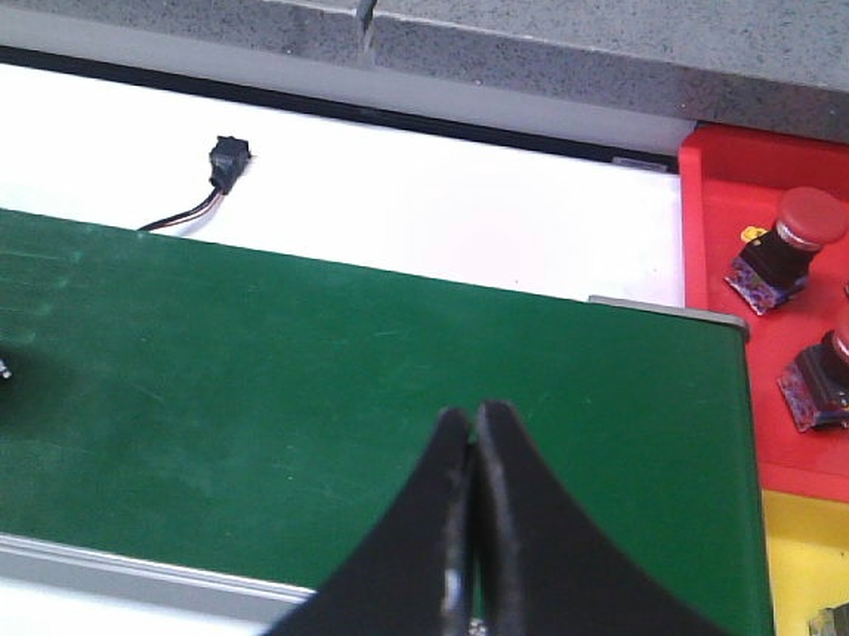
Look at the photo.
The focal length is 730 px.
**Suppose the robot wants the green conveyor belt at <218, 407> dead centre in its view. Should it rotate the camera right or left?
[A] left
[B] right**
A

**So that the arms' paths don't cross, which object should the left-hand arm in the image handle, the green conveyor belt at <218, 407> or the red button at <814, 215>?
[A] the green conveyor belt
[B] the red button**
A

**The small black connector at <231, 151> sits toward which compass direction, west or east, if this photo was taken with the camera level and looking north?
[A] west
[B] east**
A

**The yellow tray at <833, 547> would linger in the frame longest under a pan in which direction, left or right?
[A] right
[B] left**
A

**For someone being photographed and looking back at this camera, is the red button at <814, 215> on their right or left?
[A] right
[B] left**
B

